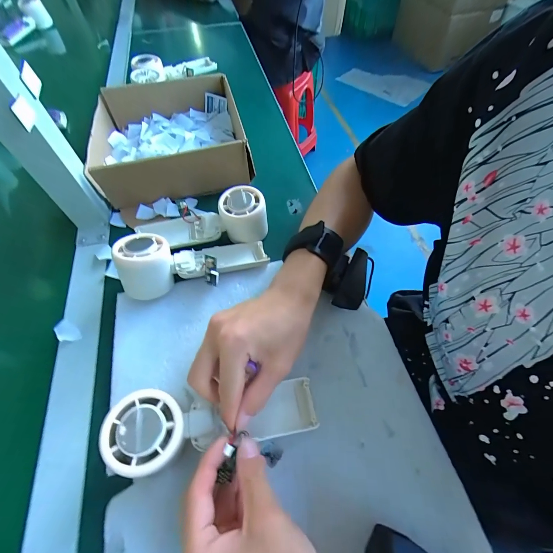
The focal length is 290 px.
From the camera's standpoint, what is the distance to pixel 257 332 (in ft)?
0.699

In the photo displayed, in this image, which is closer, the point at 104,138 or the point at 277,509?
the point at 277,509

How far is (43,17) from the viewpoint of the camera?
783mm

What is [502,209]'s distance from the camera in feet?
0.699

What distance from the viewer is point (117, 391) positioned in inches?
11.11

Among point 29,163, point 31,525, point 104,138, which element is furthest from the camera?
point 104,138

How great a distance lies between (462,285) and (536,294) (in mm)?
46

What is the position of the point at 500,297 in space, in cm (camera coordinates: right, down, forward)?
(17.9, 1.7, 22.9)

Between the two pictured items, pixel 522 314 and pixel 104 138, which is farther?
pixel 104 138

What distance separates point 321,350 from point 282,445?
0.092 m

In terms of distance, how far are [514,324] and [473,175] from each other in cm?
12.1

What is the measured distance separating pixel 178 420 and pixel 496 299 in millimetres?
268

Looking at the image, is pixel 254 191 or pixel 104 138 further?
pixel 104 138

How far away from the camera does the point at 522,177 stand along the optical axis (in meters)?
0.198

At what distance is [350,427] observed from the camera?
25.5 centimetres

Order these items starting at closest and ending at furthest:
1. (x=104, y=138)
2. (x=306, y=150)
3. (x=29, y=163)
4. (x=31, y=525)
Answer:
(x=31, y=525), (x=29, y=163), (x=104, y=138), (x=306, y=150)

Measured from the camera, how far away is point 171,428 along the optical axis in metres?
0.214

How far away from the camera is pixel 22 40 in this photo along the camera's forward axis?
2.547ft

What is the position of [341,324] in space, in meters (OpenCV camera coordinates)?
(0.069, 0.052, 0.306)

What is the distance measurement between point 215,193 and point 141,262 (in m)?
0.177

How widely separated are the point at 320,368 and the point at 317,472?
0.086m

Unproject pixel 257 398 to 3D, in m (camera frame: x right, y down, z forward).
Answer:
(-0.015, 0.093, 0.220)

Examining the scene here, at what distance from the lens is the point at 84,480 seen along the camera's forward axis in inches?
9.50
